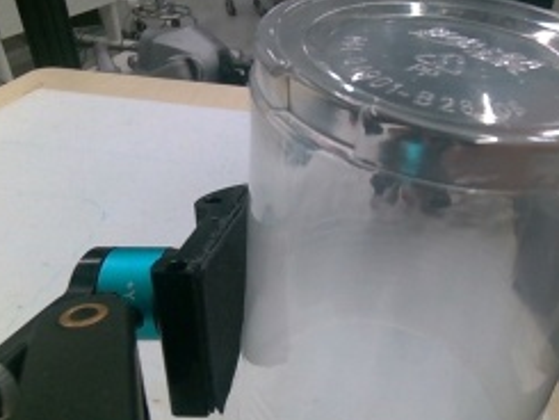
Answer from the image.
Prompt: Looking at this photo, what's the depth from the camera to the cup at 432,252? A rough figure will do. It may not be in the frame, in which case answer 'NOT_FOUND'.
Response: Approximately 65 millimeters.

